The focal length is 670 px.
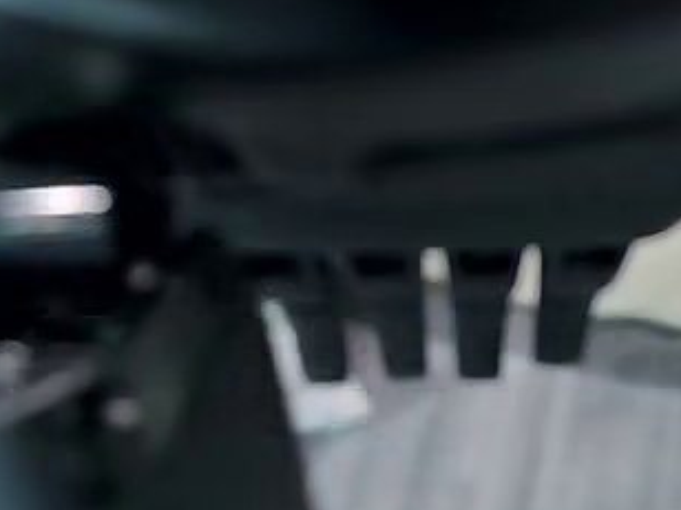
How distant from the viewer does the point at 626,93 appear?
53 mm

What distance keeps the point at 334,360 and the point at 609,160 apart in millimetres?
74

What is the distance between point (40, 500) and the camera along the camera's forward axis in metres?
0.07

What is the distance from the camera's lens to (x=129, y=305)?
77 mm

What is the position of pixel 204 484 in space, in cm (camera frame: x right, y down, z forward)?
(-1.7, 2.8, 8.3)

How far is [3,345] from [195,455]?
0.02 m

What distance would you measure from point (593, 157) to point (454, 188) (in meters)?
0.01

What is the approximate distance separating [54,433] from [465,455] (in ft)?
1.95

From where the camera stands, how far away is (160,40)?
0.182 ft

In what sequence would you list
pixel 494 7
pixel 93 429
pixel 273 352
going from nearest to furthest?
pixel 494 7, pixel 93 429, pixel 273 352

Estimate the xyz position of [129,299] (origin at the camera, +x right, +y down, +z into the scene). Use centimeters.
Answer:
(-2.2, 0.5, 7.7)

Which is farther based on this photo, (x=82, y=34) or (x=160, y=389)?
(x=160, y=389)

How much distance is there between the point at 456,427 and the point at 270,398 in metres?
0.57

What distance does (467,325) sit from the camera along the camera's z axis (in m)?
0.12

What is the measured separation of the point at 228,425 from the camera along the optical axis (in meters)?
0.09

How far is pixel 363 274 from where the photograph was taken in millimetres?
103

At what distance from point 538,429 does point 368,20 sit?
2.029ft

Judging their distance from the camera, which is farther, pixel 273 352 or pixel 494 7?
pixel 273 352

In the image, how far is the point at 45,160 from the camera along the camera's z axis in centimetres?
7.0

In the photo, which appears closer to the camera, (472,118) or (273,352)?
(472,118)

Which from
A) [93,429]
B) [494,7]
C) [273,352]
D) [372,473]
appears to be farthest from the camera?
[372,473]

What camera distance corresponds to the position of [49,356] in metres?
0.07

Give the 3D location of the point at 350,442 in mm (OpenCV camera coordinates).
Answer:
(8, 190, 663)
